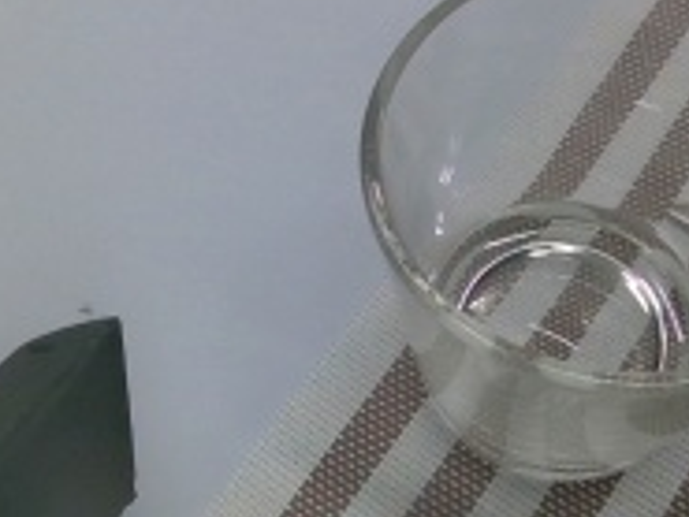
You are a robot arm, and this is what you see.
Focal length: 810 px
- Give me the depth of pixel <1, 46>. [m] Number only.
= 0.257
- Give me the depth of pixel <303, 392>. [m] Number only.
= 0.193
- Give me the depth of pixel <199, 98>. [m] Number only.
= 0.237
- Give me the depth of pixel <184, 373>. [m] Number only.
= 0.199
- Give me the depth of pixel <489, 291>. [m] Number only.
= 0.197
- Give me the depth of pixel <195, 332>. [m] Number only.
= 0.204
